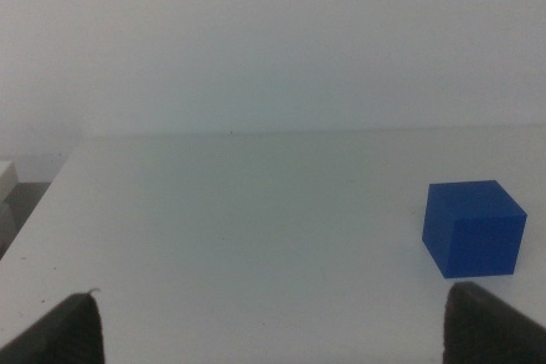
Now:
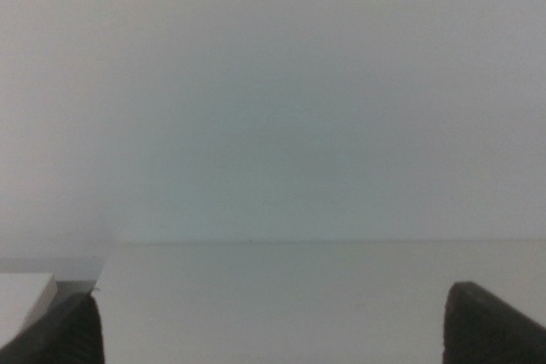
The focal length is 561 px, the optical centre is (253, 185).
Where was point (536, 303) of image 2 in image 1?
[543, 178]
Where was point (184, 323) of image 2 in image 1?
[153, 202]
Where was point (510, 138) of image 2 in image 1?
[513, 7]
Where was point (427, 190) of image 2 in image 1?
[422, 71]
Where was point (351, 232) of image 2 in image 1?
[339, 123]
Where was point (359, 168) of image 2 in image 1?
[347, 44]
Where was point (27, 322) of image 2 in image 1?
out of view
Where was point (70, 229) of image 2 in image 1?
[28, 120]
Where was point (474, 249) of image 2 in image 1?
[472, 136]
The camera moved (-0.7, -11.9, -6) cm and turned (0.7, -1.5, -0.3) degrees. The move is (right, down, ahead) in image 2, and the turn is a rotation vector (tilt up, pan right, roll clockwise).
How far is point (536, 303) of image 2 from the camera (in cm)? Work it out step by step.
Same point in image 1: (543, 178)
Lens distortion: small
Corrected for the turn = (543, 178) rotated by (-0.7, 1.5, 0.3) degrees = (562, 186)
Shift in y = 186 − 303 = -117 px
Pixels from centre = 186 − 185 = 1 px
Depth = (focal length × move down − pixels from centre × move ahead) / shift = (561 × (-11.9) − 1 × (-6)) / (-117) = (-6675.9 − (-6)) / (-117) = -6669.9 / (-117) = 57.0 cm
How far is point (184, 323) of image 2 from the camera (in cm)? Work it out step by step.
Same point in image 1: (153, 202)
Lens distortion: small
Corrected for the turn = (153, 202) rotated by (-0.7, 1.5, 0.3) degrees = (168, 208)
Shift in y = 208 − 323 = -115 px
Pixels from centre = 208 − 185 = 23 px
Depth = (focal length × move down − pixels from centre × move ahead) / shift = (561 × (-11.9) − 23 × (-6)) / (-115) = (-6675.9 − (-138)) / (-115) = -6537.9 / (-115) = 56.9 cm
